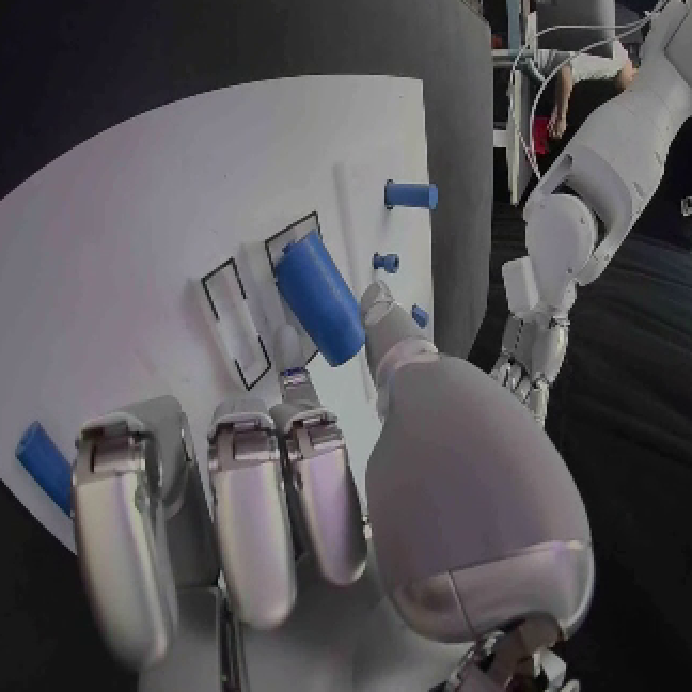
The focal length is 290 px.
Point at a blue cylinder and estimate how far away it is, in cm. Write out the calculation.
Pixel: (310, 280)
Edge pixels: (296, 315), (346, 286)
Size in the image = √((346 - 296)² + (315 - 286)²) = 58 px
Real size ≈ 3.1 cm
Distance from the camera = focal length · real size / size in the image = 290 · 3.1 / 58 = 15.5 cm
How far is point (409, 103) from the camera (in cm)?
24.3
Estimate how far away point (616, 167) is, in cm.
20.1
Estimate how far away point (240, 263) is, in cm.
14.3
